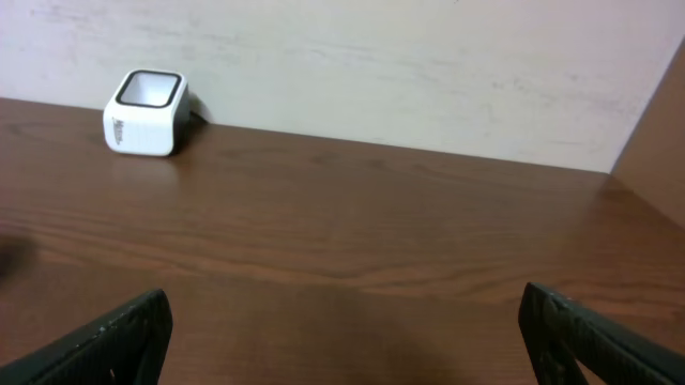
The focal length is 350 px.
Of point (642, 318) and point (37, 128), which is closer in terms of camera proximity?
point (642, 318)

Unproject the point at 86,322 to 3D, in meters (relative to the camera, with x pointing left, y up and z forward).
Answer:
(0.186, -0.097, 0.253)

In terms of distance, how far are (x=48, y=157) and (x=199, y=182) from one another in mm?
192

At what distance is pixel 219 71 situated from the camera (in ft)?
1.76

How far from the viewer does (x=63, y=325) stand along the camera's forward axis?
248mm

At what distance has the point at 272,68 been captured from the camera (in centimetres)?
53.7

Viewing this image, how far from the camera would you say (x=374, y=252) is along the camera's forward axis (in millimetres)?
358

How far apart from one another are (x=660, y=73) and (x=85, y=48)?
0.89 meters

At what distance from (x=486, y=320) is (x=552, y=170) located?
16.40 inches

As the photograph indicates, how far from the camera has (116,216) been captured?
0.35 metres

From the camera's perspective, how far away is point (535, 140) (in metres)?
0.60

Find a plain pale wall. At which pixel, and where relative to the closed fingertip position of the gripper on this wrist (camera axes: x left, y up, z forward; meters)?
(428,64), offset (-0.139, 0.231, 0.442)

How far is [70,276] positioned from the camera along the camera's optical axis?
284 mm

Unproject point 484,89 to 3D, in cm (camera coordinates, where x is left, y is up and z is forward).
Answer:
(-23.3, 16.4, 55.6)

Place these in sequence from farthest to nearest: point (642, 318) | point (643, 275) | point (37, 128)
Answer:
point (37, 128)
point (643, 275)
point (642, 318)

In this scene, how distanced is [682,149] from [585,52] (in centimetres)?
19.7

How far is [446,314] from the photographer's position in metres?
0.30

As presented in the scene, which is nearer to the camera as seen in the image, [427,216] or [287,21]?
[427,216]
